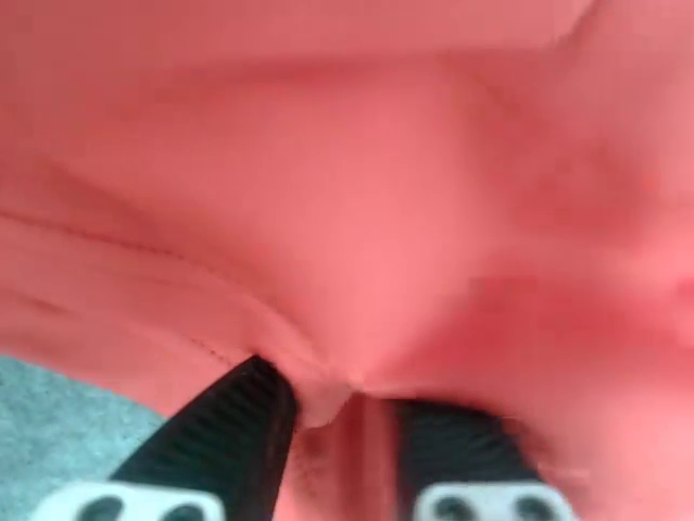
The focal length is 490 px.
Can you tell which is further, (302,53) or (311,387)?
(311,387)

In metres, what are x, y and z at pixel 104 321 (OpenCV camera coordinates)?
(-0.056, 0.014, 0.114)

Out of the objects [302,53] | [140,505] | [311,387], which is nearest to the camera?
[140,505]

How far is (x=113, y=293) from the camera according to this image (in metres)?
0.11

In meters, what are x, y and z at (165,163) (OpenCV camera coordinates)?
(-0.037, -0.020, 0.101)

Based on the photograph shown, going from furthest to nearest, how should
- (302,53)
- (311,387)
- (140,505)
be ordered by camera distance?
(311,387) > (302,53) > (140,505)

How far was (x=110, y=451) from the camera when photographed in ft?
0.46

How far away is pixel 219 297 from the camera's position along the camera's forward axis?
0.11 meters

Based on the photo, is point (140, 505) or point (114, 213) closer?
point (140, 505)

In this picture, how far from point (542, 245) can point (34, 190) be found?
0.11 m

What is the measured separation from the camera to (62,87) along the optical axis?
0.10 metres

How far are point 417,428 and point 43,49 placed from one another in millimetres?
102

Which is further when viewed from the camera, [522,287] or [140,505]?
[522,287]

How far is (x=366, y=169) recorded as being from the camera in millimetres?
101

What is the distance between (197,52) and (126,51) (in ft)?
0.04

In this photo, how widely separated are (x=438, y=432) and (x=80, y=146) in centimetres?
9.2

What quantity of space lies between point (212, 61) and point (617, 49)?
3.07 inches

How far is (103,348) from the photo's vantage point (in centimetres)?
11.7

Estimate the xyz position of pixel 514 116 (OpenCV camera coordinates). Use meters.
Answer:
(0.034, -0.029, 0.099)

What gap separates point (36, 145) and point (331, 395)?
0.272ft

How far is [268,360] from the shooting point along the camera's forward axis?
0.12 metres

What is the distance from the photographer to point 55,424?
5.37 inches

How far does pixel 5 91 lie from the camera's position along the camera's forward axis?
0.315 feet
